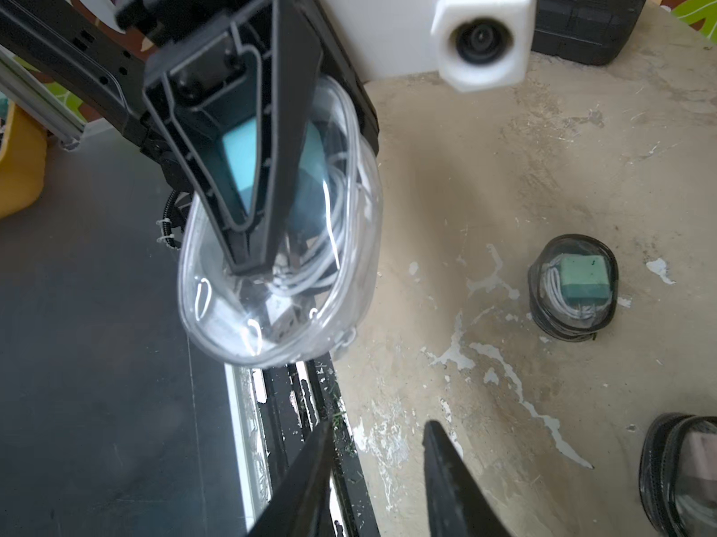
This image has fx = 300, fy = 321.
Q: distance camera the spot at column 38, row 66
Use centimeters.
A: Around 28.0 cm.
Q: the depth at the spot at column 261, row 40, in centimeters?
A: That's 10.5 cm.
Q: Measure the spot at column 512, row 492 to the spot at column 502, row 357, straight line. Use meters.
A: Somewhere around 0.112 m.
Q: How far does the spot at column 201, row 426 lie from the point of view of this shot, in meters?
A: It's 0.334 m away.
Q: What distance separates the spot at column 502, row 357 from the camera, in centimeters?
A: It's about 31.1 cm away.
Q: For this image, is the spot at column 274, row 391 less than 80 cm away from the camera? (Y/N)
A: Y
